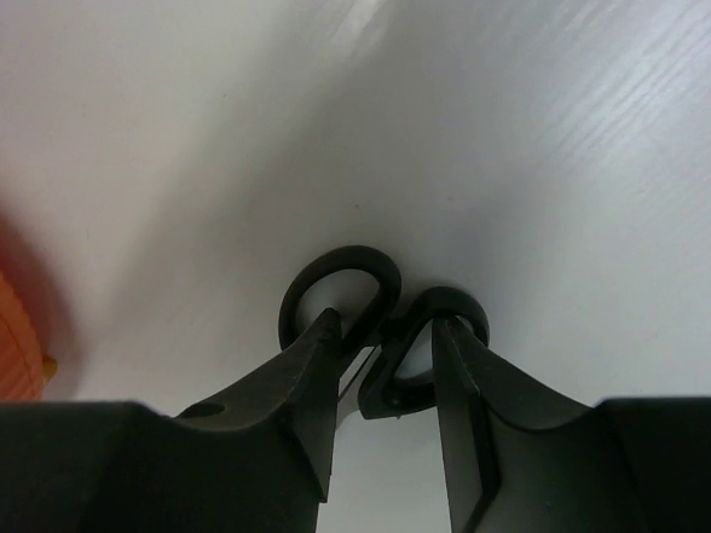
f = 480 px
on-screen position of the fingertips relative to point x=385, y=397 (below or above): Above.
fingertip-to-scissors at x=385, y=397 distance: 1 inch.
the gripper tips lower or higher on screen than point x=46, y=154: Lower.
